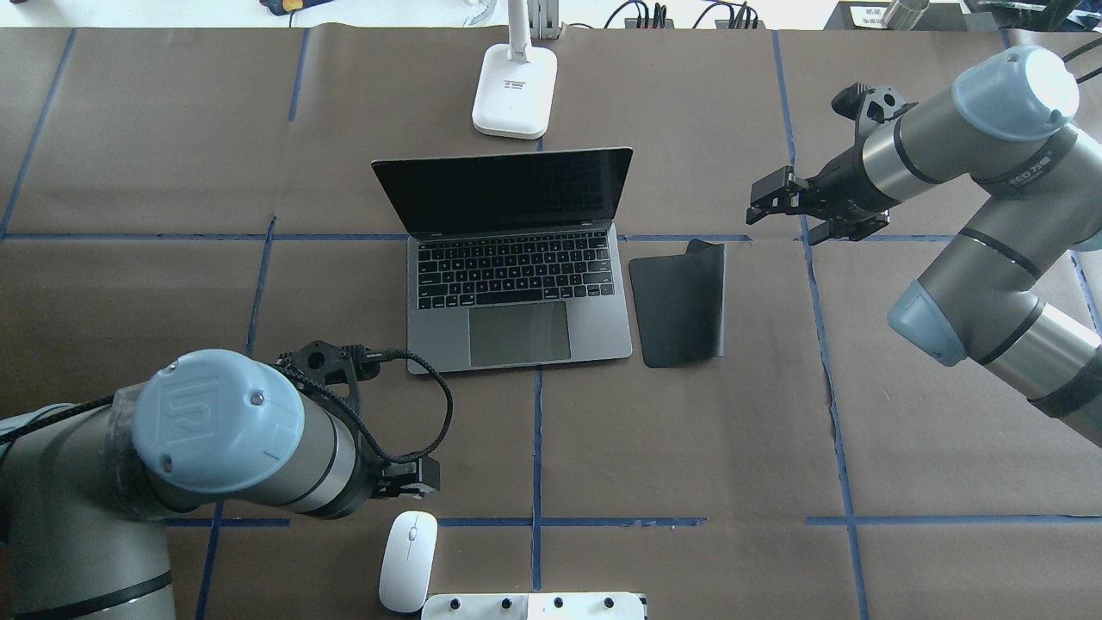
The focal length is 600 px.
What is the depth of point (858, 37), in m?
1.038
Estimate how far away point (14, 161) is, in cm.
93.2
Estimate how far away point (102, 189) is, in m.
0.924
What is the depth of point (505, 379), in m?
0.822
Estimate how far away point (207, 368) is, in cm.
33.1
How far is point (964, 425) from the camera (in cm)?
80.0
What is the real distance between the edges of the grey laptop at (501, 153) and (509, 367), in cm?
33.9
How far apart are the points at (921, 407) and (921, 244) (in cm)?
24.9
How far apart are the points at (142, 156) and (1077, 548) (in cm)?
142.0
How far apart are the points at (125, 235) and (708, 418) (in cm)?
88.6
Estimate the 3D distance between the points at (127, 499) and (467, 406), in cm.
48.5
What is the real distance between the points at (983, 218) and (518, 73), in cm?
69.4
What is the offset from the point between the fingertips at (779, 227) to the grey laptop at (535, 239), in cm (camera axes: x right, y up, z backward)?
-31.1, 0.0, -13.0
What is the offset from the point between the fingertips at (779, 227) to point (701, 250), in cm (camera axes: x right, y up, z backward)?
-6.7, -1.5, -12.9
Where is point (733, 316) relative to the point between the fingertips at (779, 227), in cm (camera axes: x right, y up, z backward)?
-2.8, -11.3, -9.8
